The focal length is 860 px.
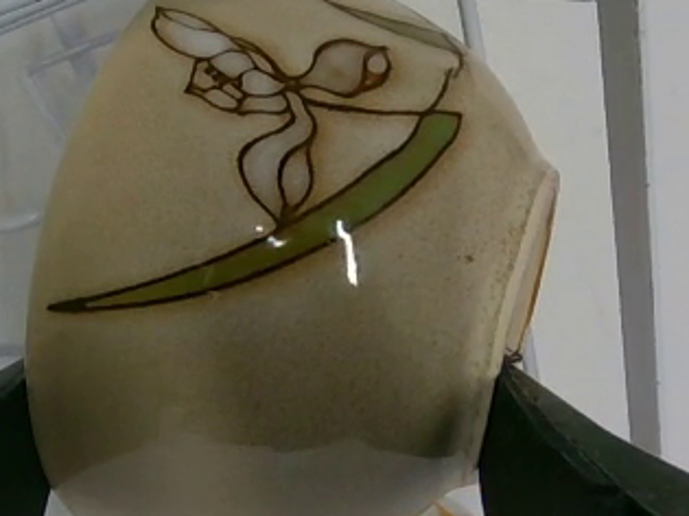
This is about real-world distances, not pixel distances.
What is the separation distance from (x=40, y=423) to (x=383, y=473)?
53 mm

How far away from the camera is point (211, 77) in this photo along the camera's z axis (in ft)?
0.408

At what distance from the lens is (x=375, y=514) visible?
137 mm

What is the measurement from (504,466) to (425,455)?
1.2 centimetres

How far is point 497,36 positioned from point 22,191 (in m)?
0.154

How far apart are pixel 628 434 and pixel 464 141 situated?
0.287 meters

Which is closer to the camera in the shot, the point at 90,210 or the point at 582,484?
the point at 582,484

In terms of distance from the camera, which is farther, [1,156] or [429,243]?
[1,156]

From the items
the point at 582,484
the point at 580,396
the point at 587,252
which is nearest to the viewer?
the point at 582,484

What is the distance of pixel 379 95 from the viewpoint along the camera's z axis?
5.07 inches

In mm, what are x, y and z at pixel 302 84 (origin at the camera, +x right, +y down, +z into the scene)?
(-6, -25, 126)

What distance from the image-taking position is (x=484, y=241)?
13.1 cm

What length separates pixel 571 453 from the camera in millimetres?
100

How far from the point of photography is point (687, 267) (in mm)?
366

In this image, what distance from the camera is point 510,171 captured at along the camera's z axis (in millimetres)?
137

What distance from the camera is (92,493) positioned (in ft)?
0.437

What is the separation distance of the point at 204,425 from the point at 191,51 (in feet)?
0.181

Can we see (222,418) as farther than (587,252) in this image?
No

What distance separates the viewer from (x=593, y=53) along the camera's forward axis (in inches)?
11.78

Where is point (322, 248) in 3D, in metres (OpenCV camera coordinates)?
(-0.003, -0.001, 0.121)

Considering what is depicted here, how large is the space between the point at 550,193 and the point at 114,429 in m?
0.079

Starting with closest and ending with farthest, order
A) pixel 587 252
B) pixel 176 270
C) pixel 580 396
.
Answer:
pixel 176 270 → pixel 587 252 → pixel 580 396

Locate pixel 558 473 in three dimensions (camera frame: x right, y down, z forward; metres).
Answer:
(0.025, 0.025, 0.100)
